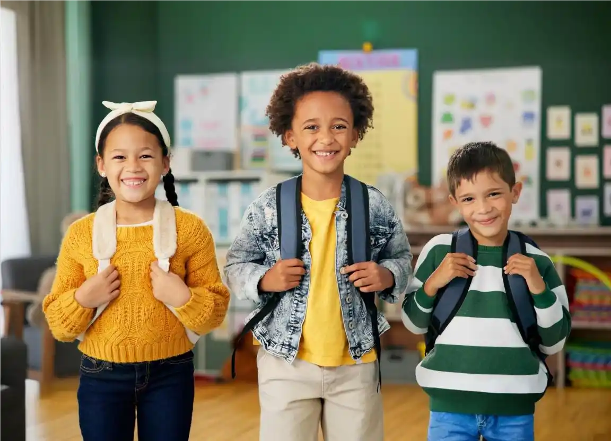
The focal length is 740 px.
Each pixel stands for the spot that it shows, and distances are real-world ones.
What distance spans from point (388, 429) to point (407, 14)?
116 inches

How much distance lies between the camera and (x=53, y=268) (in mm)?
4254

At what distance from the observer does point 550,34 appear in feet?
16.0

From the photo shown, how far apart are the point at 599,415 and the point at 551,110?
2028mm

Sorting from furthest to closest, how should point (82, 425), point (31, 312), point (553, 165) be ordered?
point (553, 165) → point (31, 312) → point (82, 425)

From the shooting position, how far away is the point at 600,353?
14.6ft

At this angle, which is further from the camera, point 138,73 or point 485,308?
point 138,73

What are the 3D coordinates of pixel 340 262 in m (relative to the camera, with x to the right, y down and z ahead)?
(0.08, 0.09, 1.64)

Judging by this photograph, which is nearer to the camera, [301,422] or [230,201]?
[301,422]

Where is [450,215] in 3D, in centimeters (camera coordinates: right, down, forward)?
(94, -3, 479)

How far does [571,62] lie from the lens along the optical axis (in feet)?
15.9

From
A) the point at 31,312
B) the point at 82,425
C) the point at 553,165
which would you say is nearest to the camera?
the point at 82,425

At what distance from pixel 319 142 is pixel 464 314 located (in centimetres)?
51

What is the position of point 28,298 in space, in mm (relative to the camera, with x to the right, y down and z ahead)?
(-1537, 434, 4078)

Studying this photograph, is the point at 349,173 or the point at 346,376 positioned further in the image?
the point at 349,173

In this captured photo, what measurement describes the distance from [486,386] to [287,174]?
3436mm

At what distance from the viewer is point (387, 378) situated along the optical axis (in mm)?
4656

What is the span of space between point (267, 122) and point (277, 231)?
360 cm

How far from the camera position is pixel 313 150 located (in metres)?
1.65

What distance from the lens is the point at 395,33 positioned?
16.7ft

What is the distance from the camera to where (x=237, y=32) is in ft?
17.7

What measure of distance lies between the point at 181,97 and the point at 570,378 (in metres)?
3.28

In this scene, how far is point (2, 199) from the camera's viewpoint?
4.52 meters
